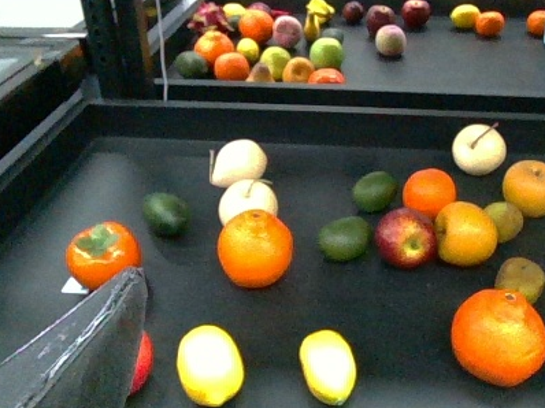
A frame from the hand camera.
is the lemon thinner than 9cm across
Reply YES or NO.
YES
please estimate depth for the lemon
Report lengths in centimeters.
56.2cm
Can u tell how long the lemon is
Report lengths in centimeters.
8.0cm
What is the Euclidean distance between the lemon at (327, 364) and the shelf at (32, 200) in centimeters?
57.2cm
